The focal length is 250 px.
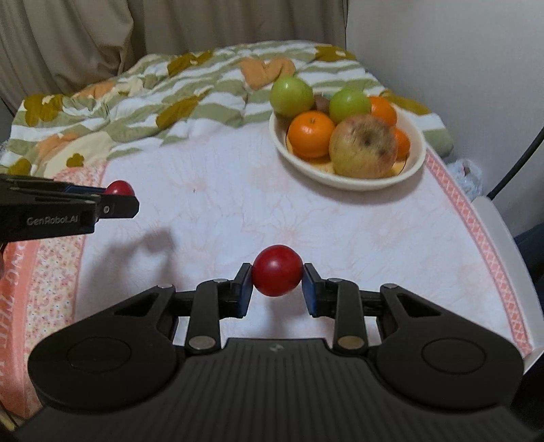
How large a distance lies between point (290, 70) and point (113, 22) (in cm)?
92.1

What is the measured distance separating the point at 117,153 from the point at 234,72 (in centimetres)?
45.9

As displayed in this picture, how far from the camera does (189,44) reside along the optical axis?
1138mm

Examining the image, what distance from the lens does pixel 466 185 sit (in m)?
0.61

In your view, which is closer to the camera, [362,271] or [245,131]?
[362,271]

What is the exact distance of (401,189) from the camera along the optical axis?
0.27 m

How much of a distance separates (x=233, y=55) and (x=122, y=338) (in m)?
1.14

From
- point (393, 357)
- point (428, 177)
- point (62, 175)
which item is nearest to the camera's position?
point (393, 357)

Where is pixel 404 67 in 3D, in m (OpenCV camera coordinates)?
(0.512, -0.560, 0.799)

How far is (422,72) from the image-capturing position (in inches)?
28.09

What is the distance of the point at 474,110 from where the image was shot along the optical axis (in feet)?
1.80

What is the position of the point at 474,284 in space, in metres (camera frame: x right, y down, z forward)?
(0.207, 0.078, 0.194)

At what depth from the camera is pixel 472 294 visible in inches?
7.46

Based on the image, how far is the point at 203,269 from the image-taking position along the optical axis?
23.0 centimetres

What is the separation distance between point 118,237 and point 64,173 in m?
0.23

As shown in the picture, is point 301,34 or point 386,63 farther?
point 301,34

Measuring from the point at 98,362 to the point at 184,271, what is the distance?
0.20 metres

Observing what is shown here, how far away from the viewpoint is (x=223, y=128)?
0.63 m

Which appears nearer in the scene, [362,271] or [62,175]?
[362,271]

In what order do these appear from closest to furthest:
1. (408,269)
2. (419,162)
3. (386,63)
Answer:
(408,269) → (419,162) → (386,63)

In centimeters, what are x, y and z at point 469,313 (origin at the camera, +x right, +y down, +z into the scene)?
(19.2, 10.3, 18.0)

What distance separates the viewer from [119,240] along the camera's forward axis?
0.25m

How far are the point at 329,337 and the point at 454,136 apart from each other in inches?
32.15
